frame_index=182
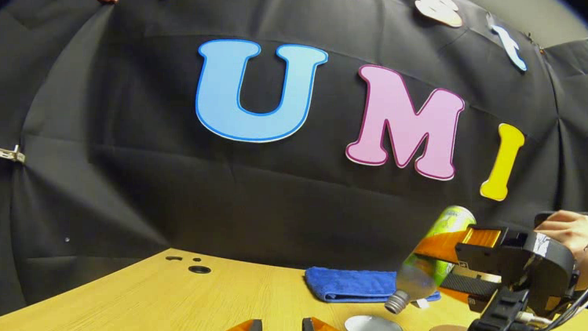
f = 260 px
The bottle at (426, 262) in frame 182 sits 24.7 centimetres from the camera.
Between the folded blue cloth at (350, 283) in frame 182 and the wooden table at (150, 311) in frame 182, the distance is 39.4 centimetres.
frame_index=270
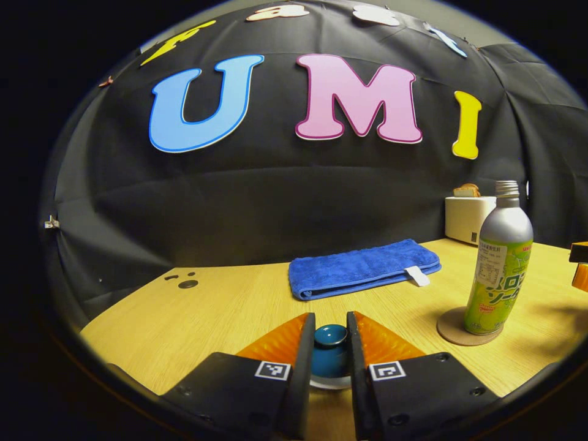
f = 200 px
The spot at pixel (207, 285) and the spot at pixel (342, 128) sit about 50.9 centimetres from each other.
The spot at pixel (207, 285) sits 39.1 centimetres from the camera.
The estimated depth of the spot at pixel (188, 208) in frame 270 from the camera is 44.2 centimetres.
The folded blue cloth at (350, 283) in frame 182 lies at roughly 46.3 centimetres from the camera.
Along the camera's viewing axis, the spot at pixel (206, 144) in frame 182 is 59.4 centimetres out.
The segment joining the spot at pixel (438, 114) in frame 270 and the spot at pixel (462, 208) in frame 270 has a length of 35.9 centimetres.
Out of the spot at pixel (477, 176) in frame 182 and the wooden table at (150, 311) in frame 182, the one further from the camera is the spot at pixel (477, 176) in frame 182.
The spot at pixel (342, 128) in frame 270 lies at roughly 40.5 centimetres from the camera.
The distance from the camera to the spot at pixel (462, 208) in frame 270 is 42.8 centimetres.
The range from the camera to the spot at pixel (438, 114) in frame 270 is 40.1 centimetres.
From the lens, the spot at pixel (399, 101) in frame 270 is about 38.6 centimetres away.
